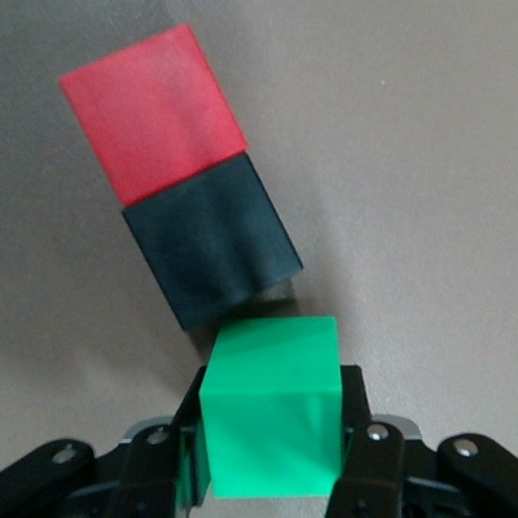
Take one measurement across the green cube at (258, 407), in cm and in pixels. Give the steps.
Actual size ~ 3.5 cm
Edges: (201, 410), (342, 405)
Apparent size = sqrt((342 - 201)**2 + (410 - 405)**2) = 141 px
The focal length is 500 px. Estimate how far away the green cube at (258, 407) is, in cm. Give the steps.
Depth = focal length * actual size / apparent size = 500 * 3.5 / 141 = 12.4 cm
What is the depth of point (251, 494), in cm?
13.0
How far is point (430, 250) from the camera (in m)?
0.179
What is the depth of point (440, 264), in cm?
18.0
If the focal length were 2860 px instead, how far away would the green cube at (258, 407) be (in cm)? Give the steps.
Depth = focal length * actual size / apparent size = 2860 * 3.5 / 141 = 71.0 cm
